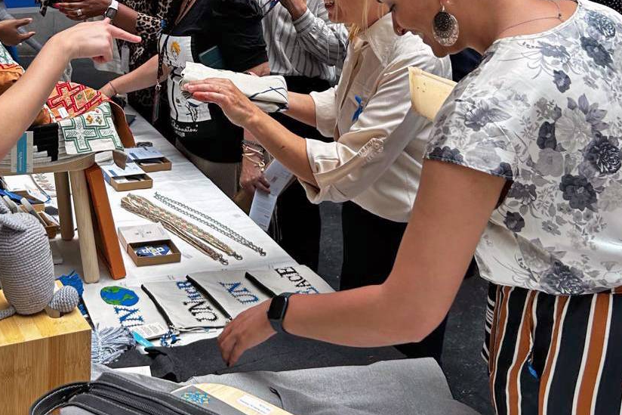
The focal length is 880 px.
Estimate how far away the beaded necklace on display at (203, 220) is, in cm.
243.4
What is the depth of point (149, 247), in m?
2.213
